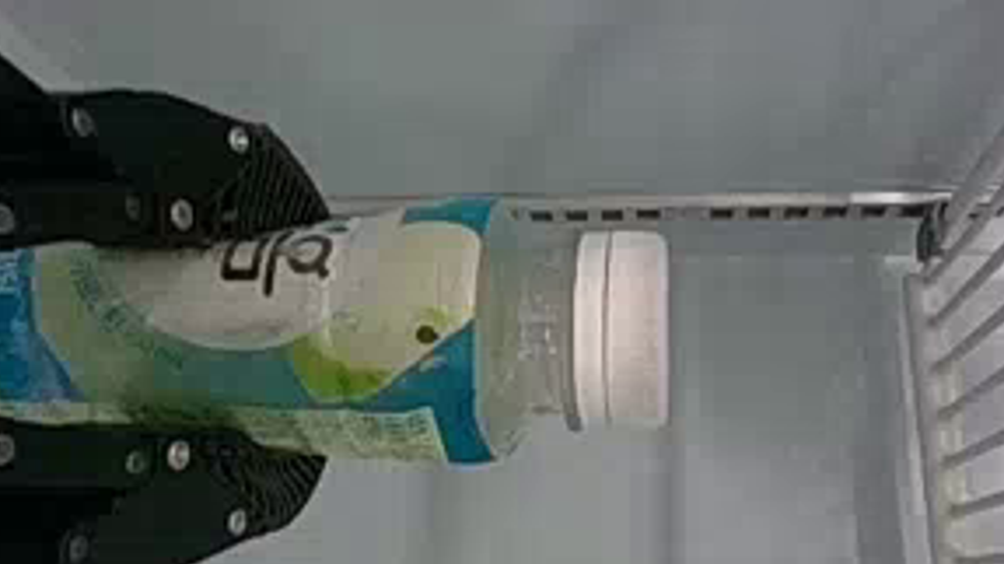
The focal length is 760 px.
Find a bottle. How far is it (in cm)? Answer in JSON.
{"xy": [376, 338], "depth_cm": 13.7}
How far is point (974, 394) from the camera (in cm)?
24.1
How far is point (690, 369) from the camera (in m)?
0.312
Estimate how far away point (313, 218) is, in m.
0.171
